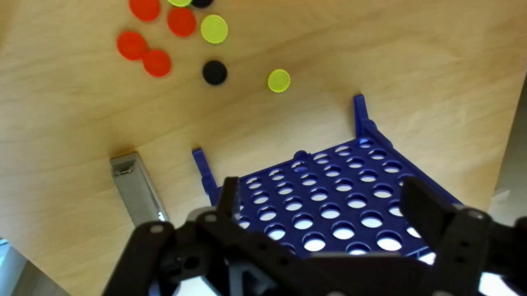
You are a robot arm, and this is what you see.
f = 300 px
<question>What is the distance between the camera and the black chip at <215, 70>?</question>
<answer>Around 0.389 metres</answer>
<question>Do you know how wide the black chip at <215, 70> is?</question>
<answer>Around 0.031 metres</answer>
<question>Planning a pinch grasp: is the yellow round plastic chip at <278, 80> narrower than the 0.08 metres finger gap?</question>
<answer>Yes</answer>
<question>The yellow round plastic chip at <278, 80> — depth?</question>
<answer>Around 0.424 metres</answer>
